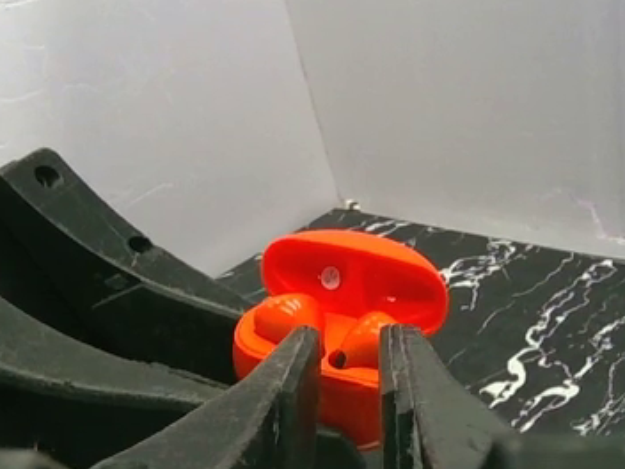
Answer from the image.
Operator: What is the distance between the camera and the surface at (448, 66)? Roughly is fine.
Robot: 0.71 metres.
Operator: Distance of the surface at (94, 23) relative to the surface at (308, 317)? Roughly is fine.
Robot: 0.62 metres.
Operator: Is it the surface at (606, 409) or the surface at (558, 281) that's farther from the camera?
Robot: The surface at (558, 281).
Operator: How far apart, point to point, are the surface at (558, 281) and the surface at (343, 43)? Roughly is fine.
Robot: 0.37 metres.
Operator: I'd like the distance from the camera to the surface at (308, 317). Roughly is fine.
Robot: 0.16 metres.
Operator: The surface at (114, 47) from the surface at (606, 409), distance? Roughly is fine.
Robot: 0.57 metres.
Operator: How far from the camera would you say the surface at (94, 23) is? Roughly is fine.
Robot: 0.71 metres.
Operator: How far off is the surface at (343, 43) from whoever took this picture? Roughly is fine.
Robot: 0.80 metres.
